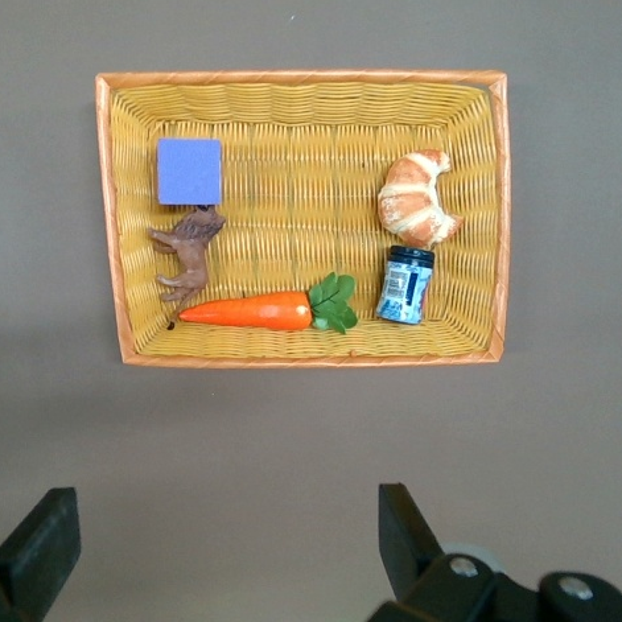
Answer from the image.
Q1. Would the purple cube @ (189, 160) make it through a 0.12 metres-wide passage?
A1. Yes

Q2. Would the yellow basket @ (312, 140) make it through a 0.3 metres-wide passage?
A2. No

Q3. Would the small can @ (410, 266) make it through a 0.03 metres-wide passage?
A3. No

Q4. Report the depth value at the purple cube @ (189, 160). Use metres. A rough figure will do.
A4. 0.48 metres

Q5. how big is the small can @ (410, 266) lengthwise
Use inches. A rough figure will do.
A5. 3 inches

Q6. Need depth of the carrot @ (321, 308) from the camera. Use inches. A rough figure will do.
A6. 21 inches

